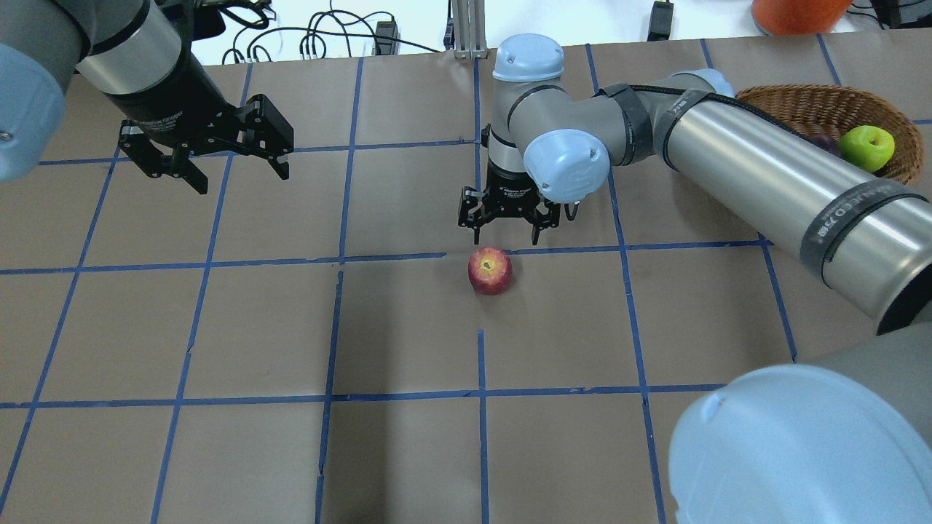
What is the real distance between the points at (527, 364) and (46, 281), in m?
0.86
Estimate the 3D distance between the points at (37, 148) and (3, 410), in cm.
80.8
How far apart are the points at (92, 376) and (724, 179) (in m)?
0.96
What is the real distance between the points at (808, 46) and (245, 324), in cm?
120.8
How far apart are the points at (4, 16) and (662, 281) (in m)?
0.82
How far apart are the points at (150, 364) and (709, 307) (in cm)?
91.7
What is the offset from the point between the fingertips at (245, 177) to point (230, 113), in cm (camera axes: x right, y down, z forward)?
2.7, -4.4, -9.2
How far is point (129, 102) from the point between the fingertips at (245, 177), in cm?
16.3
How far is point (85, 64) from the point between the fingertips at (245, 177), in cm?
20.5
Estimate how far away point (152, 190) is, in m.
0.98
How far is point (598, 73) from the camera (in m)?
1.03
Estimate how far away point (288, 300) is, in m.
0.87
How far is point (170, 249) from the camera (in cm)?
92.0
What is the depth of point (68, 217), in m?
0.97
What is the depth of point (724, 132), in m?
0.43
